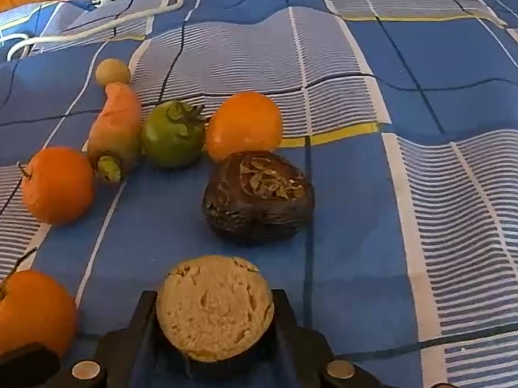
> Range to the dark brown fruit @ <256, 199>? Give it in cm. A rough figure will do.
13 centimeters from the camera.
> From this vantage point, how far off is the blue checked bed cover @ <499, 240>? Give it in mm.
About 108 millimeters from the camera.
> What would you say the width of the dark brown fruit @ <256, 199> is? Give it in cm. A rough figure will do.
That'd be about 4 centimeters.
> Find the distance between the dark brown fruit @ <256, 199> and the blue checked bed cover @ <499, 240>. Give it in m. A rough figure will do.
Roughly 0.10 meters.
